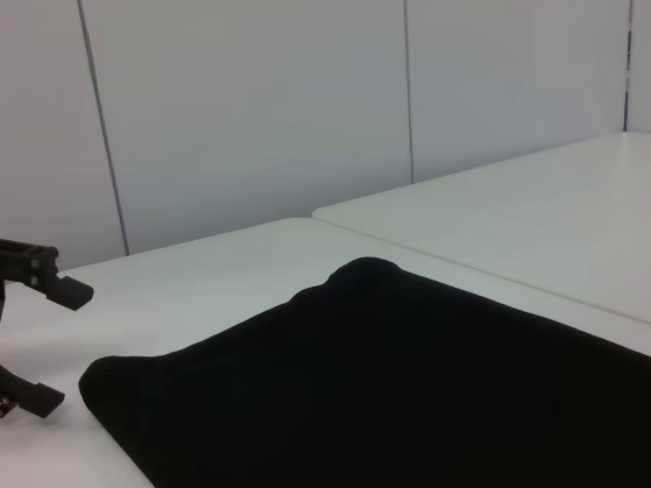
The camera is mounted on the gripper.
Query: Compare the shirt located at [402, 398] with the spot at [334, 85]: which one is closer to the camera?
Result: The shirt located at [402, 398] is the nearer one.
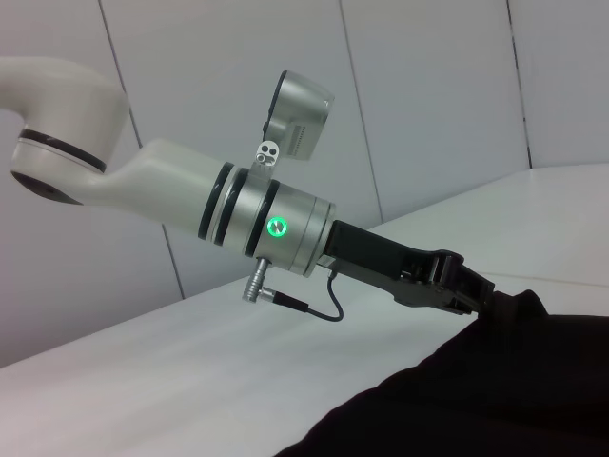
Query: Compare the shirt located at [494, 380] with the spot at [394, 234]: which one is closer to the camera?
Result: The shirt located at [494, 380] is the nearer one.
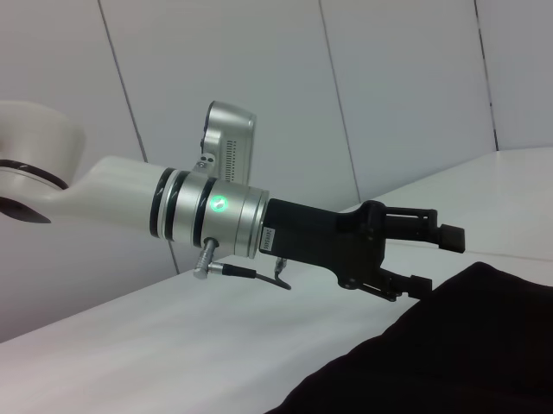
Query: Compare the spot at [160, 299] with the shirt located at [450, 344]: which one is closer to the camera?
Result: The shirt located at [450, 344] is the nearer one.
